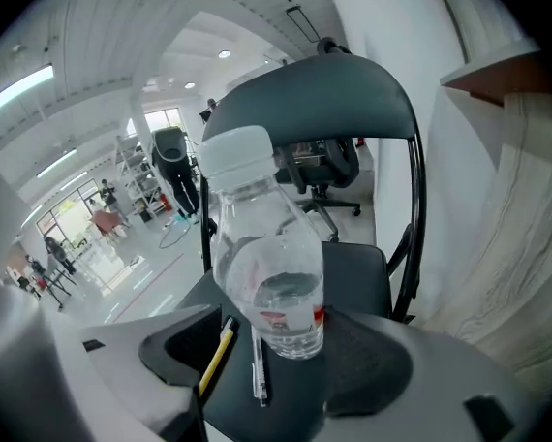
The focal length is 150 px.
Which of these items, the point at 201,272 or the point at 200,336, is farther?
the point at 201,272

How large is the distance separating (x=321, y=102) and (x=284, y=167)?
58.4cm

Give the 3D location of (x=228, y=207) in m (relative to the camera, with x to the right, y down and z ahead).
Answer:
(-0.021, -0.006, 0.061)

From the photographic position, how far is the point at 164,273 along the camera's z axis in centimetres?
103.9

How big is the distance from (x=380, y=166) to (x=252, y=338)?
1.075m

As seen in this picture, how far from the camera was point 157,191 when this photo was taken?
2.595 metres

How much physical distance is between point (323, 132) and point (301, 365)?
337 mm

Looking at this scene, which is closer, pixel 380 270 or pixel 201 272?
pixel 380 270

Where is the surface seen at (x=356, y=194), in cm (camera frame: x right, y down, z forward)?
(72.3, -24.7, 122.0)

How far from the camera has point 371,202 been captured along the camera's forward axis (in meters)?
1.114

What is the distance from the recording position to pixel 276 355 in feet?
0.474

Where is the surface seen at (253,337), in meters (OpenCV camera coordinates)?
(-0.031, 0.163, 0.167)

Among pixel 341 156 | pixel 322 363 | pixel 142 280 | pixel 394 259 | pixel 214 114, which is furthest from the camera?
pixel 142 280

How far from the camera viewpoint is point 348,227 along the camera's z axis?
3.204ft

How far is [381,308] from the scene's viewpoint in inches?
6.59

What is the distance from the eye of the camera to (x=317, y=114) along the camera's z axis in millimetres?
212

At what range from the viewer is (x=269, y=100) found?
9.39 inches

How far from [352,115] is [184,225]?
83.11 inches

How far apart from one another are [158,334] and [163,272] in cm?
146.1

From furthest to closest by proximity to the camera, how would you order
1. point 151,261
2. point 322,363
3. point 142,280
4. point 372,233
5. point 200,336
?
point 151,261 → point 142,280 → point 372,233 → point 322,363 → point 200,336

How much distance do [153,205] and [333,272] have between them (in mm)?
3624

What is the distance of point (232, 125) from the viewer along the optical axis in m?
0.277

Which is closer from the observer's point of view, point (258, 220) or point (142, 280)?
point (258, 220)
